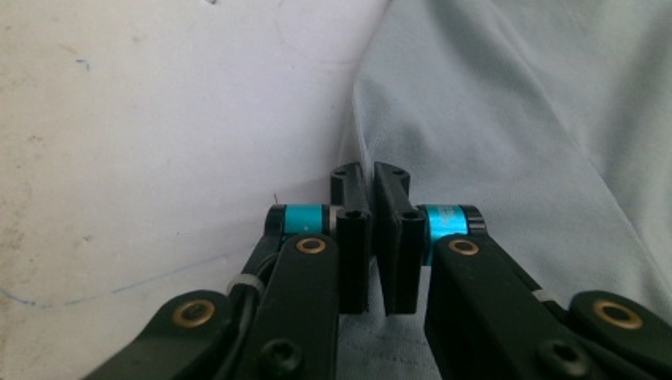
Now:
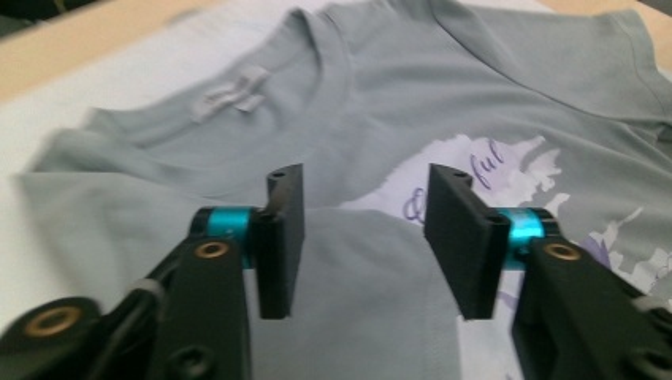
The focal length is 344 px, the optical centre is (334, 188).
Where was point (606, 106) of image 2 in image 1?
out of view
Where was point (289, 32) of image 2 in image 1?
out of view
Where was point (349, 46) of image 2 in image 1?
out of view
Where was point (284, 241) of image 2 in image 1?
on the gripper
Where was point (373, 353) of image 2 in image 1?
out of view
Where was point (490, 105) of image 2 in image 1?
out of view
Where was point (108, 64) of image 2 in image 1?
out of view
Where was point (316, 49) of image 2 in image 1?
out of view
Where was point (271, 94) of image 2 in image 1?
out of view
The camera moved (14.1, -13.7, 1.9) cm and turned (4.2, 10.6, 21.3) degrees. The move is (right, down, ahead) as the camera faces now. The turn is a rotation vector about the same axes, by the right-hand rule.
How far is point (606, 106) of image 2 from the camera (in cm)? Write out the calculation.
Same point in image 1: out of view, so can't triangulate
Depth by eye ≈ 23.8 cm
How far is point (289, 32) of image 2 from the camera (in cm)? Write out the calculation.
Same point in image 1: out of view, so can't triangulate
Depth by eye ≈ 25.0 cm
